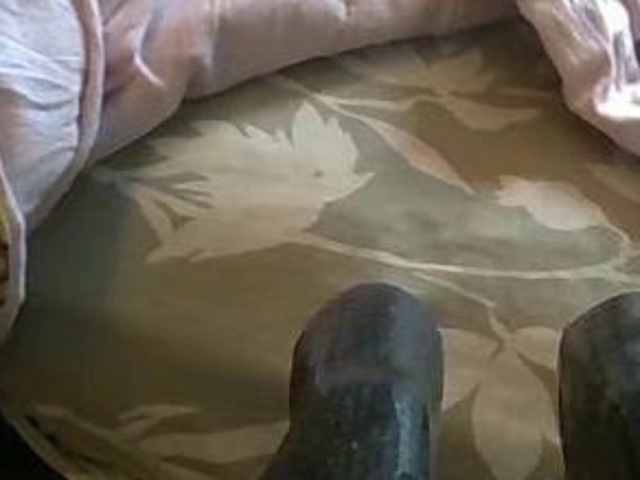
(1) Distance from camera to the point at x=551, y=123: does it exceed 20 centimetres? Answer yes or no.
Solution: Yes.
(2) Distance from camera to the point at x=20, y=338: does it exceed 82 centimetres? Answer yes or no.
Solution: No.
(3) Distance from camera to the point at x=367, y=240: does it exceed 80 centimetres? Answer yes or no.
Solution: No.
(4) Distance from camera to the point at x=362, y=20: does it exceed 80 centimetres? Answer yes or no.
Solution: No.
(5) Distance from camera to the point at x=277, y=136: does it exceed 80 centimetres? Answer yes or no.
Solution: No.
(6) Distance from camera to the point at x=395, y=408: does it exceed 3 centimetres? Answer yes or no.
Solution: Yes.
